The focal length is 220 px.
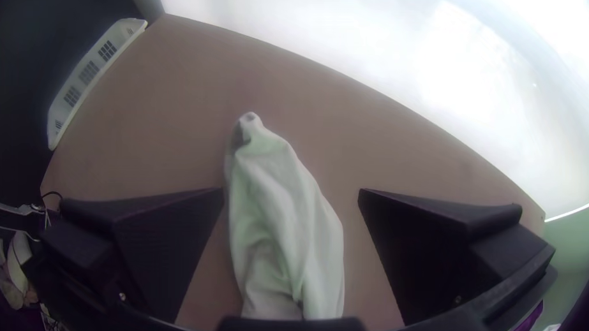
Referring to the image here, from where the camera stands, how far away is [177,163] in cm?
32.8

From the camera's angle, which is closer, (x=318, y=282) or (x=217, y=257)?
(x=318, y=282)

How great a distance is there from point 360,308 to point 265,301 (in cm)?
12.9

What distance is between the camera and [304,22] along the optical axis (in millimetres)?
433

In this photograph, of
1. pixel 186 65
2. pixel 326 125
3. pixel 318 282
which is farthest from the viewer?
pixel 186 65

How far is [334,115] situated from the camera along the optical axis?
13.12 inches

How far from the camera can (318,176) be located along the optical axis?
307 mm

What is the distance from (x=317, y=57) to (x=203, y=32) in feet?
0.96

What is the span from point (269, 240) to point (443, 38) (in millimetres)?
446

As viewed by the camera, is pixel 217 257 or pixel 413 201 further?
pixel 217 257

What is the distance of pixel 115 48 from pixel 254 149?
39.05 inches

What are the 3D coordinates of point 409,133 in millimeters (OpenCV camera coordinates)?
(184, -47, 315)

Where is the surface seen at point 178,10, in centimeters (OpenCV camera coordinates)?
(-51.5, -66.1, 68.1)

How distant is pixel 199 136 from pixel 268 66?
181 mm

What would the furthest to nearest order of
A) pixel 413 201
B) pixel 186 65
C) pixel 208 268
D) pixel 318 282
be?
pixel 186 65, pixel 208 268, pixel 318 282, pixel 413 201

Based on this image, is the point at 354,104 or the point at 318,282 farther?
the point at 354,104

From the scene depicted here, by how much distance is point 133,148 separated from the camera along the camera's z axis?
0.34 m

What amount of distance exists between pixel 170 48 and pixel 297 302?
0.59m

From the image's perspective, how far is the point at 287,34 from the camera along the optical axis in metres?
0.48

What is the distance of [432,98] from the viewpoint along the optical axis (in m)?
0.38

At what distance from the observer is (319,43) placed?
45.1 cm

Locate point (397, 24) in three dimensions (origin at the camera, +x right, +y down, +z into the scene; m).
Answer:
(0.200, -0.261, 0.318)

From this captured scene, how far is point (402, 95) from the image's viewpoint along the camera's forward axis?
41.7cm
